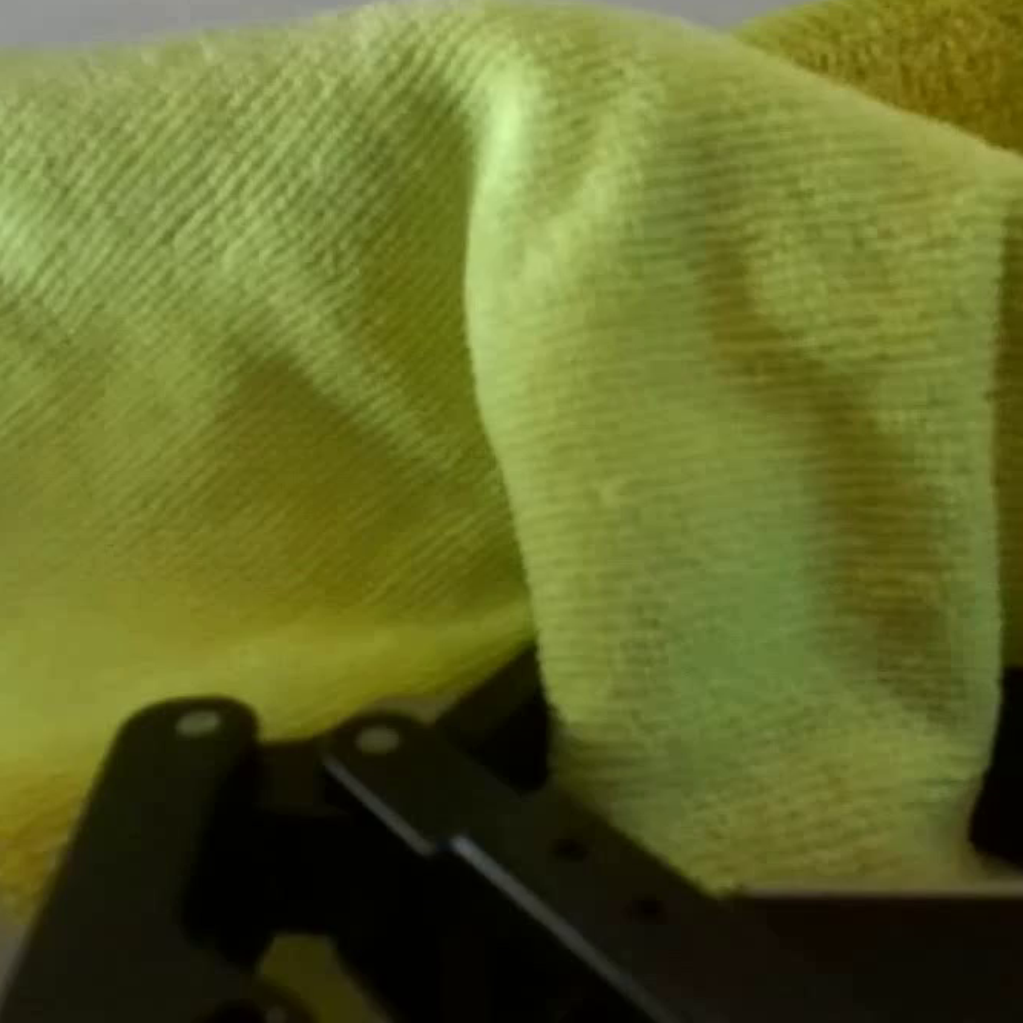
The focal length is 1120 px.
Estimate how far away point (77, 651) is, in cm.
15.2
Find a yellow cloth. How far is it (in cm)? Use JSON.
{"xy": [874, 345], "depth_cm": 11.2}
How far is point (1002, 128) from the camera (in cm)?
13.9
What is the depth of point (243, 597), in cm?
15.1
